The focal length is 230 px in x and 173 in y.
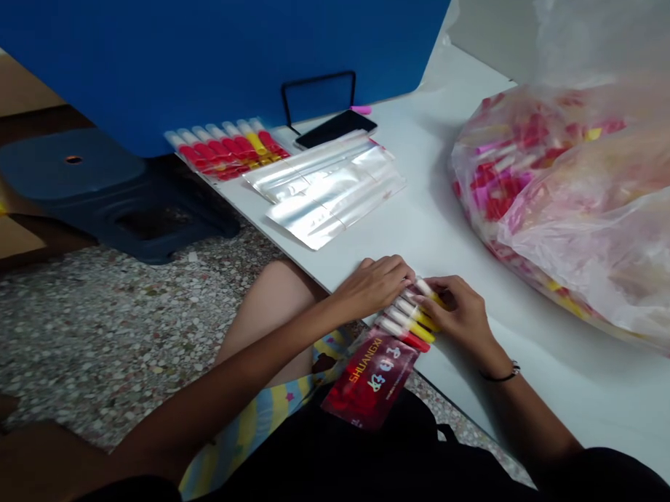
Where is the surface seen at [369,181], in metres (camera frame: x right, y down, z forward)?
(0.059, -0.151, 0.371)

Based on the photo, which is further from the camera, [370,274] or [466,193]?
[466,193]

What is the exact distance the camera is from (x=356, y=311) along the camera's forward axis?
0.265 meters

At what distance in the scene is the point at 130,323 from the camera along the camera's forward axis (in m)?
0.943

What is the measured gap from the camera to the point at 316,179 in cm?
36.4

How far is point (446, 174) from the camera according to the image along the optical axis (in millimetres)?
422

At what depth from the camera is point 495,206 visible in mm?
297

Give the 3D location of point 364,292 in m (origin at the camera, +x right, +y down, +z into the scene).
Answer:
(0.036, 0.066, 0.271)

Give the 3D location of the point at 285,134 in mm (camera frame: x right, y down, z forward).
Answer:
(-84, -281, 440)

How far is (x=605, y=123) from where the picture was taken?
237 millimetres

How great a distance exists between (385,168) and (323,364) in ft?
1.405

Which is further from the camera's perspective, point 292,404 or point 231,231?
point 231,231

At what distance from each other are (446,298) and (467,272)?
0.071 meters

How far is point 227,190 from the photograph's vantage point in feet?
1.279

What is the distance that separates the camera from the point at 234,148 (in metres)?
0.357

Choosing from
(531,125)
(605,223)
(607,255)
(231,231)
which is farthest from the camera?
(231,231)

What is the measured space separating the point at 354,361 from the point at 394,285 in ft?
0.434

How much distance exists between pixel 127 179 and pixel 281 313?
628 millimetres

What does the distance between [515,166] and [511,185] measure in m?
0.034

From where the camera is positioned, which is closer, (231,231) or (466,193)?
(466,193)

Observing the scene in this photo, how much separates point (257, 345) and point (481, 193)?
394 mm

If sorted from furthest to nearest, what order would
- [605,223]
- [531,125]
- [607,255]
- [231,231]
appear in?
[231,231]
[531,125]
[607,255]
[605,223]

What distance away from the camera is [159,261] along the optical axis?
39.41 inches
